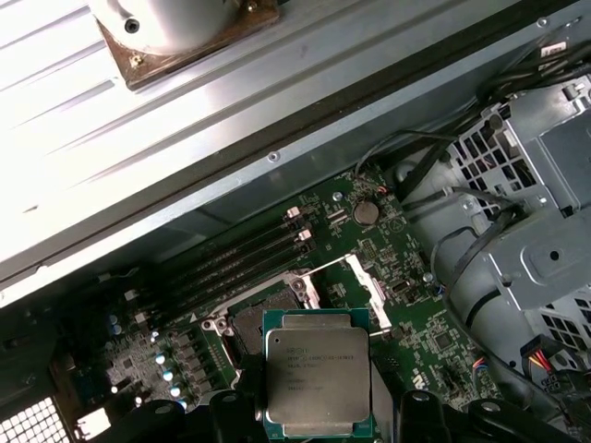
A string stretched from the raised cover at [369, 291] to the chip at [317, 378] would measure 6.4 inches.
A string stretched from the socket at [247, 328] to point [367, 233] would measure 5.0 inches.
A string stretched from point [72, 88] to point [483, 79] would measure 13.9 inches.
